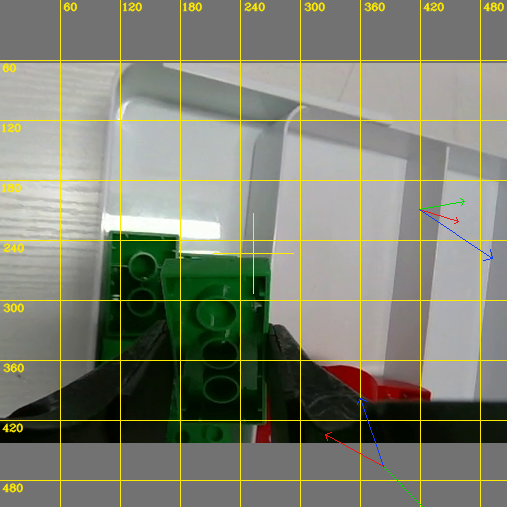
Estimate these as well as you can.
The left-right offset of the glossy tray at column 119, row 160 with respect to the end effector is 5.3 centimeters left.
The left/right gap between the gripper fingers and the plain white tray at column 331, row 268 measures 6.0 centimeters right.
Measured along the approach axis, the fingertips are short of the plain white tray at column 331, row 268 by 8.5 centimeters.
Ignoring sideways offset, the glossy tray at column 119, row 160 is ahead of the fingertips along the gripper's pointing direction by 9.8 centimeters.
